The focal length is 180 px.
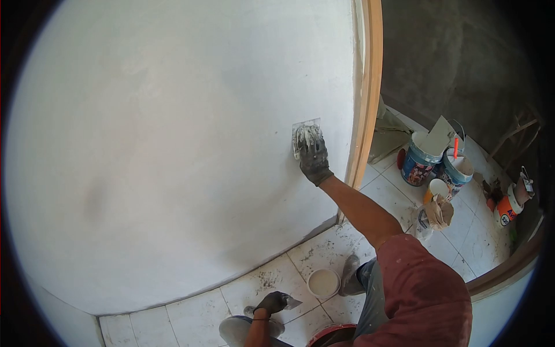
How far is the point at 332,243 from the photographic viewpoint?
39.79 inches

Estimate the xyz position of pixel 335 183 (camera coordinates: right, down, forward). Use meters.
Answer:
(0.163, 0.037, 0.501)

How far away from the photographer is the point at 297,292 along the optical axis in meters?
0.837

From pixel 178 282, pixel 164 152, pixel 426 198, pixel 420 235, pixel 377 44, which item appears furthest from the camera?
pixel 426 198

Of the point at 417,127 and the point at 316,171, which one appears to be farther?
the point at 417,127

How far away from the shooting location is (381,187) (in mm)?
1225

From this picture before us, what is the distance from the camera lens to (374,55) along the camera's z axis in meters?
0.396

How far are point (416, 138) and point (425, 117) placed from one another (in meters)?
1.344

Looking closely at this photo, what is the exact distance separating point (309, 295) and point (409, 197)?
1.037m

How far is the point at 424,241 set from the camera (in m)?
0.824

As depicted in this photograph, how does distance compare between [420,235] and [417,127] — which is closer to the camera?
[420,235]

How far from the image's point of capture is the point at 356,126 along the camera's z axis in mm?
580

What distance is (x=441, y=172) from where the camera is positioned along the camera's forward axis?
0.991 m

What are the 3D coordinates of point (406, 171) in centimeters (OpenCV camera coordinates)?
(102.2, -0.3, 115.8)

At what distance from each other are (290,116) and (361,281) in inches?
25.09

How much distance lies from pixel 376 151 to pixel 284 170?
1307mm

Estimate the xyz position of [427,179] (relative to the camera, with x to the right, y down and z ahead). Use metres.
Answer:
(1.214, 0.064, 1.082)

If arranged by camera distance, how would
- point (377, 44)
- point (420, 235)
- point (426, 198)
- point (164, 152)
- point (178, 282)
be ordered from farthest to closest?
point (426, 198)
point (420, 235)
point (178, 282)
point (377, 44)
point (164, 152)

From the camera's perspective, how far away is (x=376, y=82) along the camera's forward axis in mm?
467

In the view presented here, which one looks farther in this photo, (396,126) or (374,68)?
(396,126)

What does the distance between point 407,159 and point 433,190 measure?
33.3 cm

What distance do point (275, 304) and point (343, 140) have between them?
0.619 metres

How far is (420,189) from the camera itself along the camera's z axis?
1.149m
